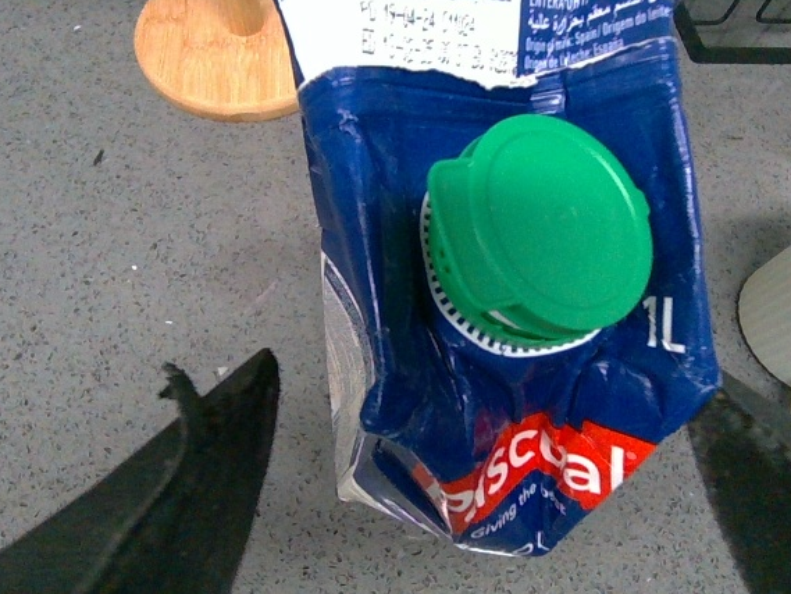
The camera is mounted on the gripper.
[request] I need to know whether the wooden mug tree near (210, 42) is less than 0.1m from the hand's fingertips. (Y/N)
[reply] N.
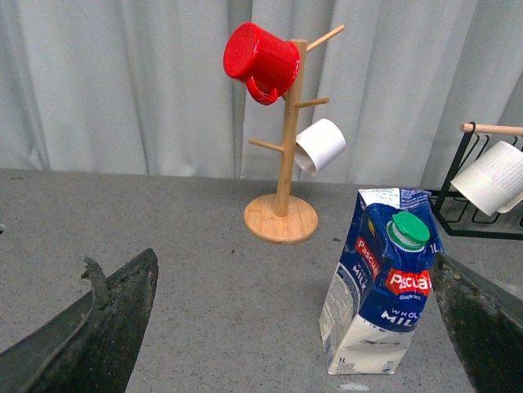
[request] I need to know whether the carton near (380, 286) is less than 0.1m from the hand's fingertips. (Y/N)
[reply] N.
